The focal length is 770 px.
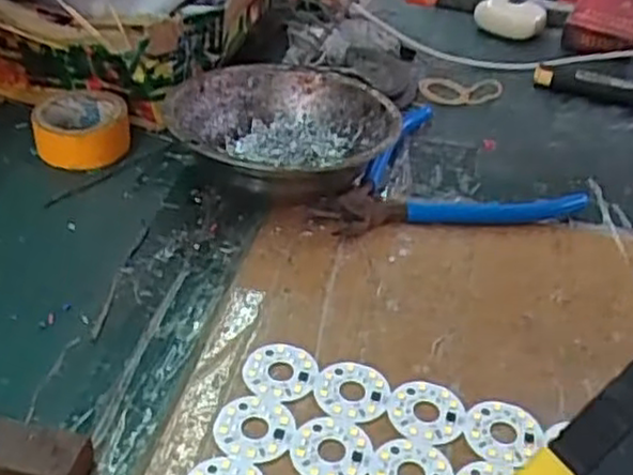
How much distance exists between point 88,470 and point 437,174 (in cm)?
26.8

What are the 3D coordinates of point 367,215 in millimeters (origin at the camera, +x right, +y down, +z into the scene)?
(26, -11, 401)

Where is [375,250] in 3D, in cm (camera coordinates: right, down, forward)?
(3.0, 0.7, 39.0)

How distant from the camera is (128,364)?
0.33 m

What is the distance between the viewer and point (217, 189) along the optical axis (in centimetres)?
42.7

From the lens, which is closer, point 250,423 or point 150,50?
point 250,423

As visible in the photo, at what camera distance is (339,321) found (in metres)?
0.35

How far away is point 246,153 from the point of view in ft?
1.46

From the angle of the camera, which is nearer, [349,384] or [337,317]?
[349,384]

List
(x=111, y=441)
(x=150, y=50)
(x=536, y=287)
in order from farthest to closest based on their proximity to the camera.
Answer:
(x=150, y=50) → (x=536, y=287) → (x=111, y=441)

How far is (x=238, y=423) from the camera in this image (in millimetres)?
297

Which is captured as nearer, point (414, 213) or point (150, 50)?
point (414, 213)

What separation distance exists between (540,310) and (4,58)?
35.2 cm

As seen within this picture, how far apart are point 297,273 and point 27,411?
0.14 m

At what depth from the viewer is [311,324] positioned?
1.141ft

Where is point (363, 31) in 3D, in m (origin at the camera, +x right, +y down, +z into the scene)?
(0.035, -0.154, 0.576)

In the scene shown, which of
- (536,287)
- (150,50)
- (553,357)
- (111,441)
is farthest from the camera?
(150,50)

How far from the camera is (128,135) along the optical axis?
1.506ft

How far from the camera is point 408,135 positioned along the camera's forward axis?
1.608 ft

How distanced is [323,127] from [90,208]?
150 mm

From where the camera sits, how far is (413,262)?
388 millimetres

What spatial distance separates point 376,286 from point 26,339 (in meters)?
0.16

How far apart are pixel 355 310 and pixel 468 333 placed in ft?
0.17
